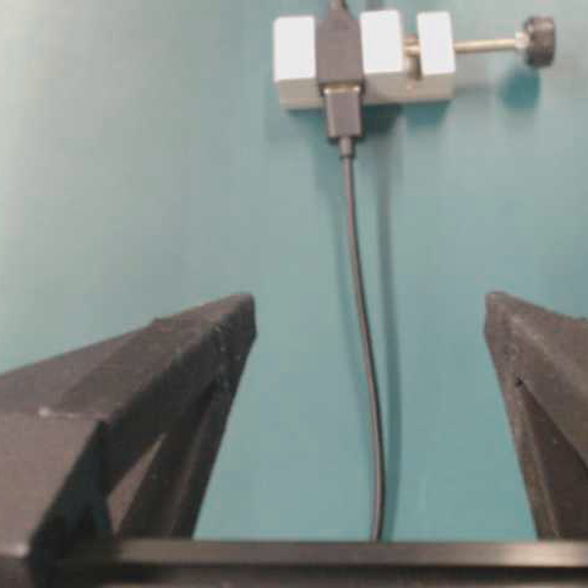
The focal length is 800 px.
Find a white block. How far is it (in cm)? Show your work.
Location: (294, 61)
Edges: (274, 64), (315, 61)
Span in pixels = √((315 − 274)² + (64 − 61)²) = 41 px
Physical span ≈ 1.5 cm
Depth = focal length × physical span ÷ span in pixels = 800 × 1.5 ÷ 41 = 29.3 cm
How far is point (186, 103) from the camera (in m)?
0.31
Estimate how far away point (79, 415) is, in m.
0.08
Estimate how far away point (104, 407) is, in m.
0.08
